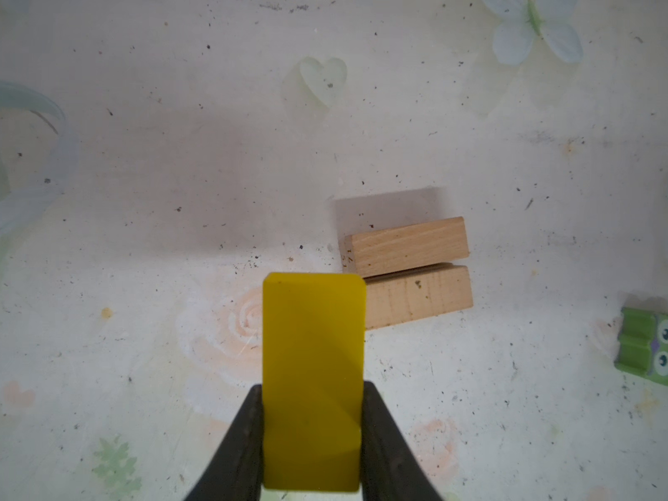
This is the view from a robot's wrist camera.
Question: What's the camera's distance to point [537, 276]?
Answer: I'd estimate 23.4 centimetres.

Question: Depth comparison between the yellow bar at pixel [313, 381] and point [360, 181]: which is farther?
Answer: Point [360, 181] is further.

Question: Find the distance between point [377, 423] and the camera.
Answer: Close to 7.7 centimetres.

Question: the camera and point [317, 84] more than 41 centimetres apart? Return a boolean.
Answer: false

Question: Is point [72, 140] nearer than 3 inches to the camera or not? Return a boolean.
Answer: false

